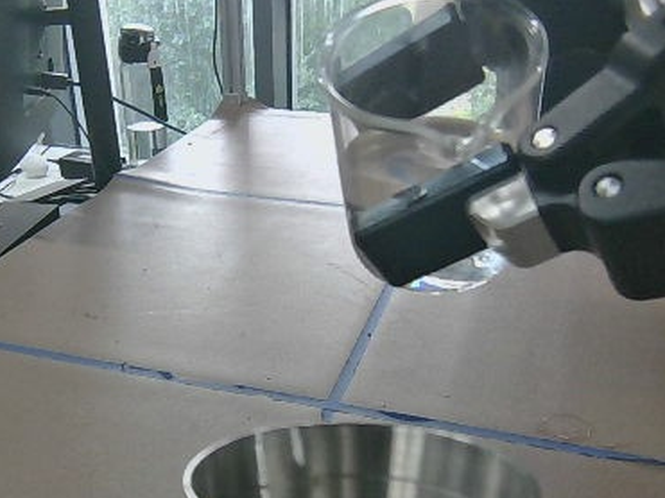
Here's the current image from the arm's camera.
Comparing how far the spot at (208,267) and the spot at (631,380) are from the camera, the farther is the spot at (208,267).
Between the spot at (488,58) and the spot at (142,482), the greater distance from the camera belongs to the spot at (142,482).
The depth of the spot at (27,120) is 1067 millimetres.
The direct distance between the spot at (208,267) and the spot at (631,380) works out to 407 millimetres.
